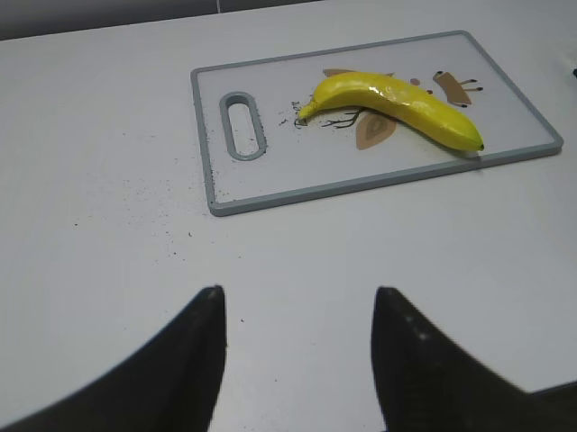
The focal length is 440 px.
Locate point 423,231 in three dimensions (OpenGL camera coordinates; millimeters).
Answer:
(114, -25, -382)

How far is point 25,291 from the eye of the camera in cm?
35.7

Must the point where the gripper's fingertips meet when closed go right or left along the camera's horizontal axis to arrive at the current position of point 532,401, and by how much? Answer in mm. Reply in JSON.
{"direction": "right", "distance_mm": 35}

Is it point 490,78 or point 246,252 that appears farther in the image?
point 490,78

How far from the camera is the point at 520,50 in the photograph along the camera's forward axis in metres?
0.537

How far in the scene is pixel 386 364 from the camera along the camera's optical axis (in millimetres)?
104

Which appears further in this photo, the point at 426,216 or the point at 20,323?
the point at 426,216

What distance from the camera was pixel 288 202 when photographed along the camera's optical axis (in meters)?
0.403

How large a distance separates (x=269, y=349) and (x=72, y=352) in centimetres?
14.3

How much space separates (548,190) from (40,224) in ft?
1.506

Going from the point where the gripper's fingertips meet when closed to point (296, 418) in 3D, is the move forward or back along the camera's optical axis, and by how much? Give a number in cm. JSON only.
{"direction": "forward", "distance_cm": 17.3}

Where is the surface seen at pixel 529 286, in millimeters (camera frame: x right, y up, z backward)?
(185, -65, -347)

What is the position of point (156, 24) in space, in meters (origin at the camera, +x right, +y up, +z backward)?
(-0.184, 0.244, -0.608)

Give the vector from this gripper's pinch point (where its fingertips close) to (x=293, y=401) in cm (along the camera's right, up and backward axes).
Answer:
(-0.1, -10.1, -17.9)

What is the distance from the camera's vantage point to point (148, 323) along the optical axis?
33.7cm

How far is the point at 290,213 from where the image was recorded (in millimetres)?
398

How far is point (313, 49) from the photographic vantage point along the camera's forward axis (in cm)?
55.7

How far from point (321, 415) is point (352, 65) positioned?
0.385 metres

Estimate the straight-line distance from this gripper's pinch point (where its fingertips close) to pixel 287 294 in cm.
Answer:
23.1

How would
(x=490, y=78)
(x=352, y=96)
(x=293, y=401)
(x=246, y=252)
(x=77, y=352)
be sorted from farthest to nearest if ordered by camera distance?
(x=490, y=78), (x=352, y=96), (x=246, y=252), (x=77, y=352), (x=293, y=401)

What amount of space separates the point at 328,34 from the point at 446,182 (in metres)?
0.273

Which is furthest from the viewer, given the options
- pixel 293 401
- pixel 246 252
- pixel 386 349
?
pixel 246 252

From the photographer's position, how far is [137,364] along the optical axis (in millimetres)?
80

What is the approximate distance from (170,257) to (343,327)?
6.05 inches

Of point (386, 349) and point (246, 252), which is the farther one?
point (246, 252)

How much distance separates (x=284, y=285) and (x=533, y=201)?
236mm

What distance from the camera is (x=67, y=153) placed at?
0.455 metres
